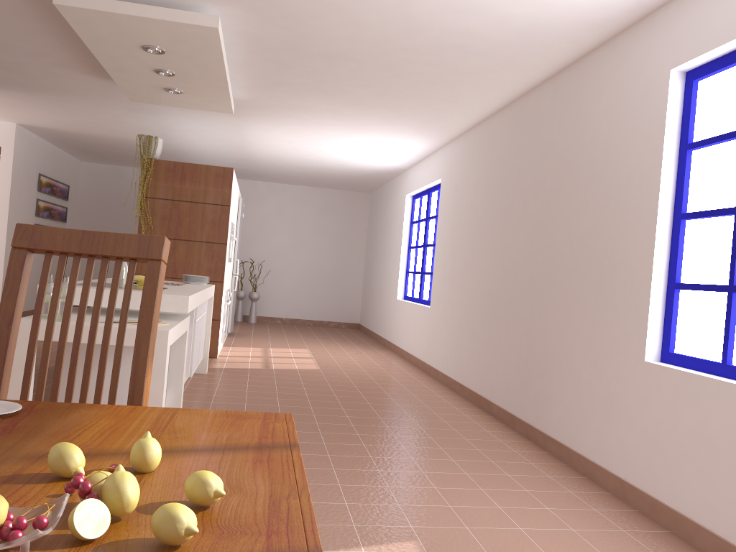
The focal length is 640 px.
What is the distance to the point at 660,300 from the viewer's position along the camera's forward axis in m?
3.13

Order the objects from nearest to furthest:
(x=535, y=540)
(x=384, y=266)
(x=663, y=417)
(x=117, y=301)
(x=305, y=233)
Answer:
(x=535, y=540) → (x=663, y=417) → (x=117, y=301) → (x=384, y=266) → (x=305, y=233)

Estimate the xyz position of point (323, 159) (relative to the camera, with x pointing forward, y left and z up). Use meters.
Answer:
(8.59, 0.60, 1.56)

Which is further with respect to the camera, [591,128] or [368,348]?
[368,348]

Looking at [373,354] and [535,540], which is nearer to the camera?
[535,540]

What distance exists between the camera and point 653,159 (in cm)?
319

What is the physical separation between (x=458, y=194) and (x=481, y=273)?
116cm

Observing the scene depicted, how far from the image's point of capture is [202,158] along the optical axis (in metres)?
9.37

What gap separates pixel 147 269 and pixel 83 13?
2.93m

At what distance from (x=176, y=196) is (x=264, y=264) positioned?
15.9ft

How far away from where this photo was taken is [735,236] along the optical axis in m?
2.72

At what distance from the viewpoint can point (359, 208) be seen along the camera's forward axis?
11661 mm

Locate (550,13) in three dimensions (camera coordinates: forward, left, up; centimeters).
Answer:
(342, -98, 141)

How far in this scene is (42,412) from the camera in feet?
3.50

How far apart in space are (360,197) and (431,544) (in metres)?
9.54

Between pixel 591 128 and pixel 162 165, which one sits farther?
pixel 162 165

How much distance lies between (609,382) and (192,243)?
14.9 ft

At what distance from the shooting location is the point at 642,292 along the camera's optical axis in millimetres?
3186

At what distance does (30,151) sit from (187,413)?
861 centimetres

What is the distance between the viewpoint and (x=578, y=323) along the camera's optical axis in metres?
3.80

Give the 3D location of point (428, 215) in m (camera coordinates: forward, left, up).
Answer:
(7.86, -0.75, 0.74)

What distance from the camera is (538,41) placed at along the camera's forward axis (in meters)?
3.83

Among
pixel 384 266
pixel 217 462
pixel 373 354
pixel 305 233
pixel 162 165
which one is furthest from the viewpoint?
pixel 305 233
